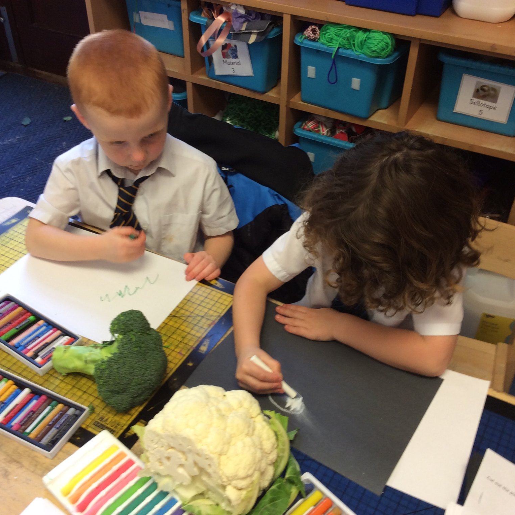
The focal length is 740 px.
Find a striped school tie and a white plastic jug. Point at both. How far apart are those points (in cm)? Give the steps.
Striped school tie: at (125, 202), depth: about 134.1 cm
White plastic jug: at (498, 307), depth: about 147.2 cm
Gap in the image plane: about 74.1 cm
Depth gap = 147.2 - 134.1 = 13.1 cm
Total distance = sqrt(gap in the image plane^2 + depth gap^2) = sqrt(74.1^2 + 13.1^2) = 75.2 cm
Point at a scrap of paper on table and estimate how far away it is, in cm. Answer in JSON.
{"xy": [95, 289], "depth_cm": 119.1}
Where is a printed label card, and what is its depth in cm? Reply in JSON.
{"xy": [484, 98], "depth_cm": 170.2}
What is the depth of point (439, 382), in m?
1.075
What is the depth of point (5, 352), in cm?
108.8
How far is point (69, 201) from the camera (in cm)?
132.3
